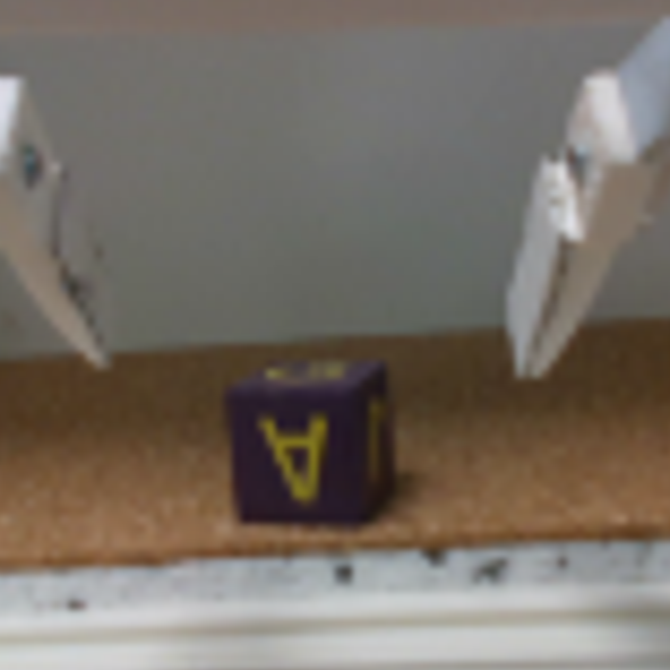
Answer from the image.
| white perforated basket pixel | White perforated basket not visible |
| the spot at pixel (287, 519) camera range | 23 cm |
| Euclidean distance the spot at pixel (476, 141) to the spot at pixel (365, 124) | 6 cm |
